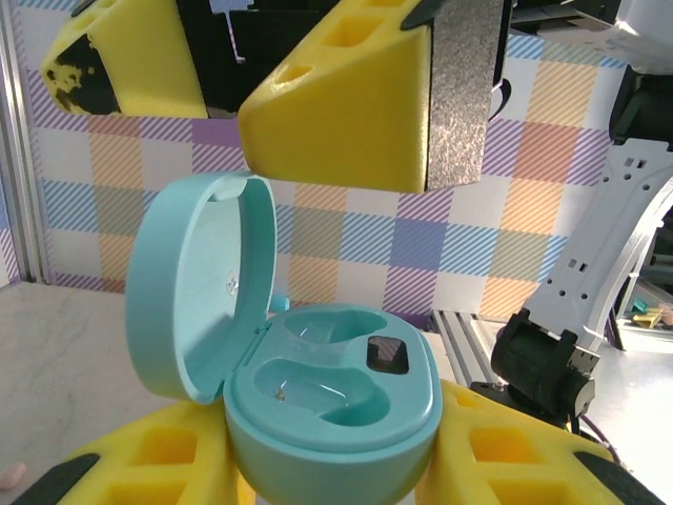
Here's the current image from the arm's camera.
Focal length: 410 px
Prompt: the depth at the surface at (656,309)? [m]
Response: Approximately 0.80 m

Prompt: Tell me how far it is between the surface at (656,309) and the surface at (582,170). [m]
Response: Approximately 0.36 m

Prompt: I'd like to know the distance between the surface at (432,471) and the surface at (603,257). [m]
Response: Approximately 0.38 m

